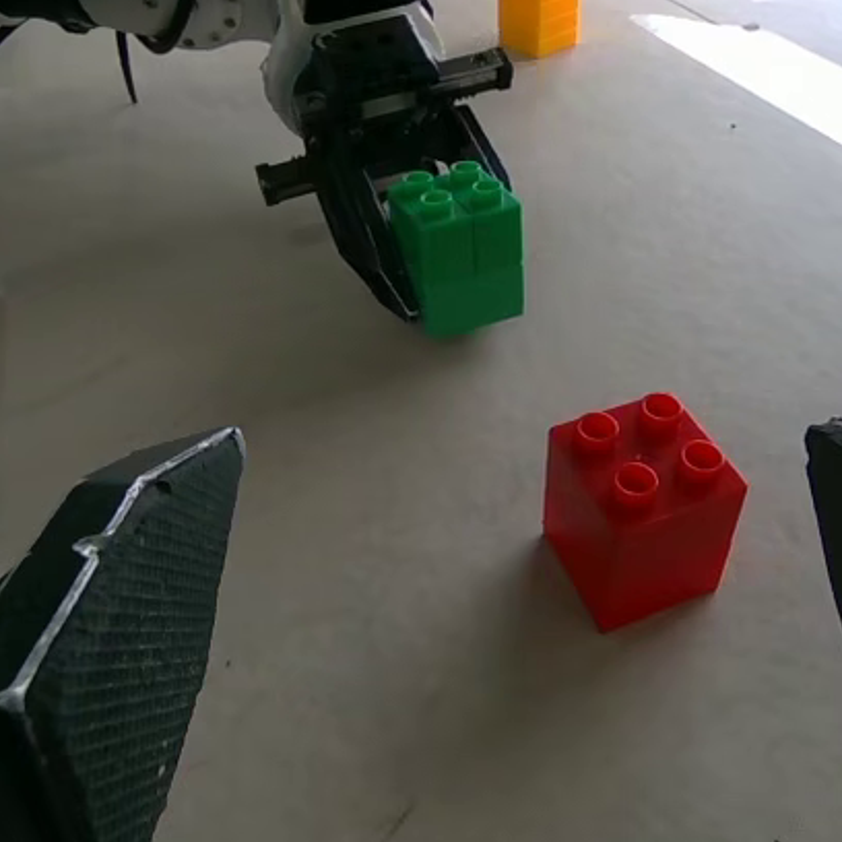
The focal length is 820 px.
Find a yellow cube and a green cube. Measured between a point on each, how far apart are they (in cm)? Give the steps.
Yellow cube: pixel (539, 3), depth ≈ 39.5 cm
Green cube: pixel (457, 244), depth ≈ 22.8 cm
Gap in the image plane ≈ 14.7 cm
Depth gap = 39.5 - 22.8 = 16.7 cm
Straight-line distance = √(gap in the image plane² + depth gap²) = √(14.7² + 16.7²) = 22.2 cm
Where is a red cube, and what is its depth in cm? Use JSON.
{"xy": [642, 502], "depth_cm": 15.9}
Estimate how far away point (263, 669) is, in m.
0.177
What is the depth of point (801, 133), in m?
0.338
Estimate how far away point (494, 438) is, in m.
0.225
